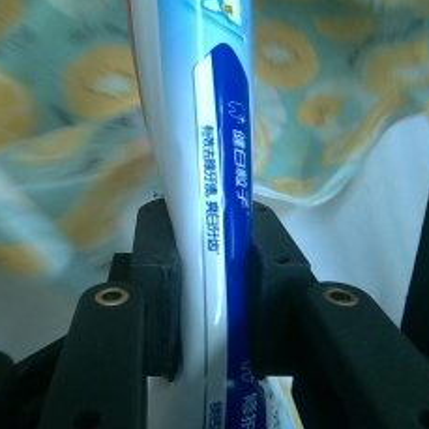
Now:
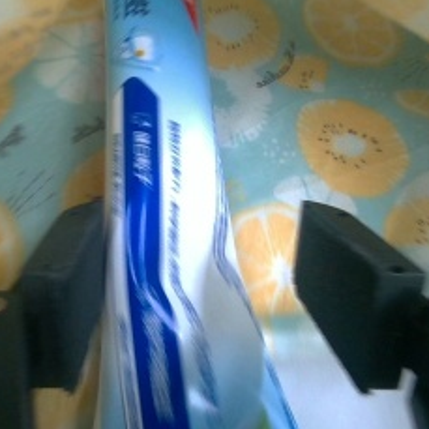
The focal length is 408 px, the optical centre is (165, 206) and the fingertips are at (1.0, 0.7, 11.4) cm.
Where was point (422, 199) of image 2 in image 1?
[324, 95]
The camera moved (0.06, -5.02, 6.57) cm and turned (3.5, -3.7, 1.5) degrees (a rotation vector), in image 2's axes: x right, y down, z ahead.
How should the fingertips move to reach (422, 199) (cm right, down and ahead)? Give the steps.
Same point in image 1: (324, 95)
Lens distortion: small
With the camera's turn undone = (324, 95) rotated by (-3.5, 3.7, -1.5) degrees = (350, 114)
Shift in y = 114 − 199 = -85 px
Pixels from centre = 114 − 206 = -92 px
Depth = (focal length × move down − pixels from centre × move ahead) / shift = (408 × (-5.02) − (-92) × 6.57) / (-85) = (-2048.16 − (-604.44)) / (-85) = -1443.72 / (-85) = 17.0 cm
Right of the camera = (x − centre x) × depth / focal length = (422 − 165) × 17.0 / 408 = 10.7 cm
Down from the camera = (y − centre y) × depth / focal length = (199 − 206) × 17.0 / 408 = -0.3 cm
Offset = (right, down, depth) − fingertips = (10.7, -0.3, 17.0) − (1.0, 0.7, 11.4) = (9.7, -1.0, 5.6) cm
Would the fingertips close on that exact spot? no
